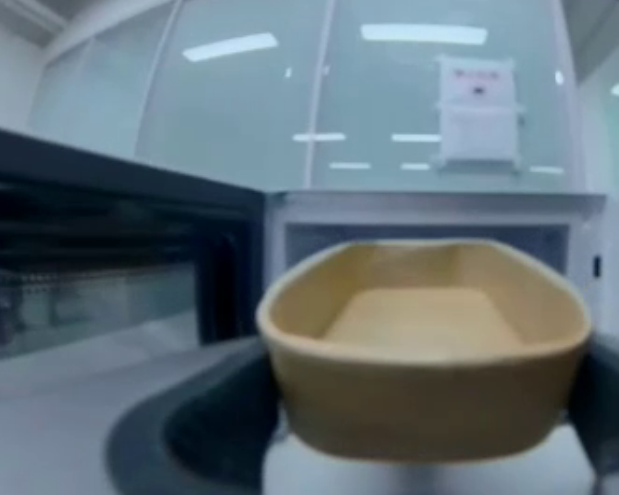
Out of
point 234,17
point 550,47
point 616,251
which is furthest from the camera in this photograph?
point 234,17

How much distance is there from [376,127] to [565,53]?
916 millimetres

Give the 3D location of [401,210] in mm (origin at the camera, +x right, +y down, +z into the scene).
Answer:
(77, -31, 232)

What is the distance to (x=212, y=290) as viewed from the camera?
240mm

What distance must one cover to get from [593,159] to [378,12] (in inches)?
47.62

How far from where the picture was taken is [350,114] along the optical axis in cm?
103.7

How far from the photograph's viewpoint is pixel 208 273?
0.232 m

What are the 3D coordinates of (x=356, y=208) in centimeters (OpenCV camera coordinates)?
(4.0, -3.4, 24.7)

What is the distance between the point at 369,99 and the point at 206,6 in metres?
1.217

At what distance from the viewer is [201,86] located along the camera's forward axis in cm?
132.4

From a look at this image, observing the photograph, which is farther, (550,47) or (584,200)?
(550,47)

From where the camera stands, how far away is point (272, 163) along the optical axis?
1.168 m

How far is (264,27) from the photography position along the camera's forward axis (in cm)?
119.7

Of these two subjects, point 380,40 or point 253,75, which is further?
point 253,75

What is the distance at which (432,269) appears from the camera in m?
0.150

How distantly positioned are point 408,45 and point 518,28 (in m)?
0.519

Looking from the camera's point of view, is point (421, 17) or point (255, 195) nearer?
point (255, 195)

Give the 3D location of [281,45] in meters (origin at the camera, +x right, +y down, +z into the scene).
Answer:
(-0.192, -0.906, 1.158)

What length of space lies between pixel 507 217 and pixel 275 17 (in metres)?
1.507

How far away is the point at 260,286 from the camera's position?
0.267 m

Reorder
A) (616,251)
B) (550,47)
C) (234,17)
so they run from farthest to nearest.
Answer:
1. (234,17)
2. (550,47)
3. (616,251)

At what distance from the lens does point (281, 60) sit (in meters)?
1.155

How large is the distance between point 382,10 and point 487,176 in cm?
90.0
